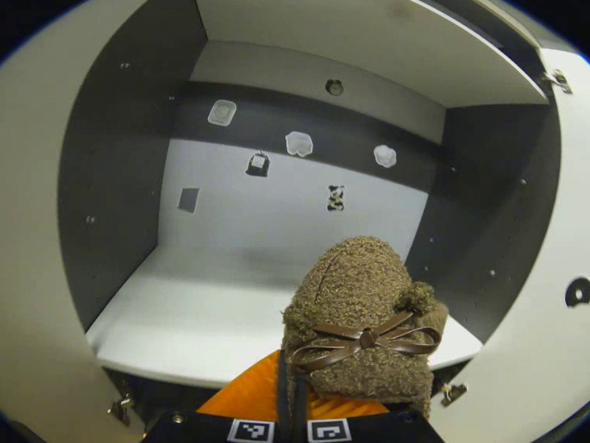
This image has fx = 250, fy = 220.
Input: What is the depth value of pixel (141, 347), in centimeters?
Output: Approx. 16.8 cm.
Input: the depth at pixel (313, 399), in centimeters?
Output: Approx. 7.9 cm.
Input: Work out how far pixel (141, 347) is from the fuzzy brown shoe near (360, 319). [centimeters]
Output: Approx. 19.6 cm.
